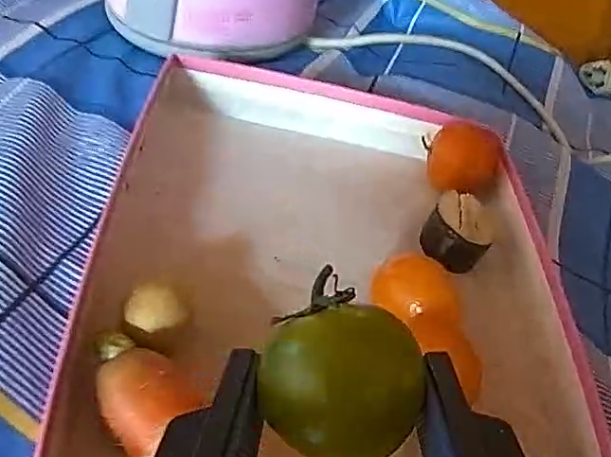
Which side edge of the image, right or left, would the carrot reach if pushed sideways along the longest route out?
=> right
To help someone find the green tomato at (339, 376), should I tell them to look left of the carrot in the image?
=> no
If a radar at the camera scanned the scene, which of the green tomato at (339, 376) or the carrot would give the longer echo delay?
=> the carrot
